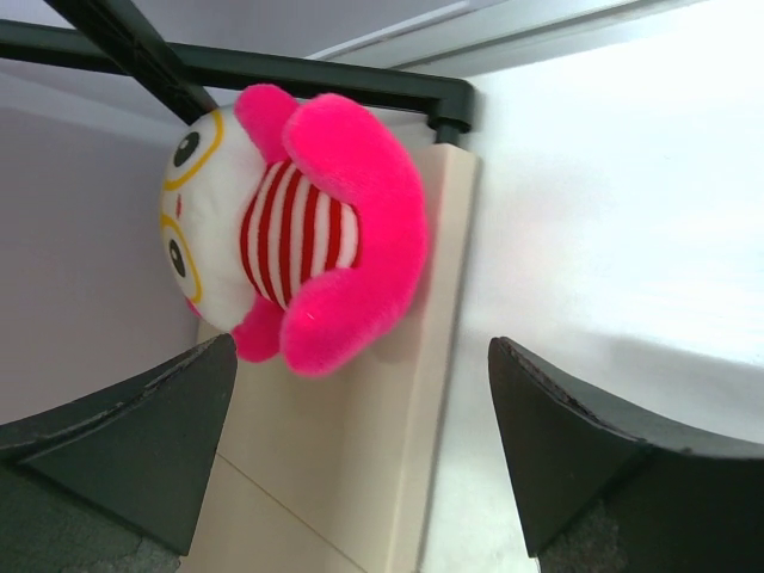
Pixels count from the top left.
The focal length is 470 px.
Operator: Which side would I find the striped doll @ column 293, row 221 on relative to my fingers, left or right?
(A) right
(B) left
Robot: (B) left
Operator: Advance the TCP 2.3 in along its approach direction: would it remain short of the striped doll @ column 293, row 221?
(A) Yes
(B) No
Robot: (A) Yes
